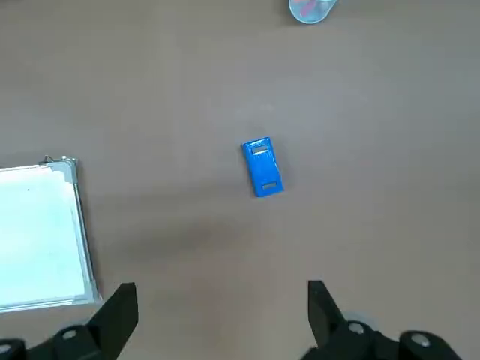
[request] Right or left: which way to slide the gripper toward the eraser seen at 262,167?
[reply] right
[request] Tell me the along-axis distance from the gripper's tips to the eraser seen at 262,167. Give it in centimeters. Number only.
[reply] 40.1
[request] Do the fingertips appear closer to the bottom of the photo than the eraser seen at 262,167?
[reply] yes
